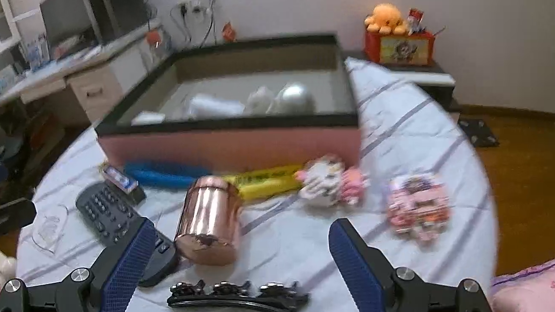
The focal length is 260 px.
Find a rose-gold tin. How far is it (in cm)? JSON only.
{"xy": [210, 223], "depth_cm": 16.5}
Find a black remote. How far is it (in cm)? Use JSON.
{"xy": [118, 219], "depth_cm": 21.3}
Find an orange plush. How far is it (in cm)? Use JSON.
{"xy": [386, 18], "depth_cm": 89.1}
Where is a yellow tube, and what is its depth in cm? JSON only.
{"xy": [267, 183], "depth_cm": 21.2}
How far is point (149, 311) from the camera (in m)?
0.151
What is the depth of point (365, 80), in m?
0.330
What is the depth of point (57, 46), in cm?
144.5
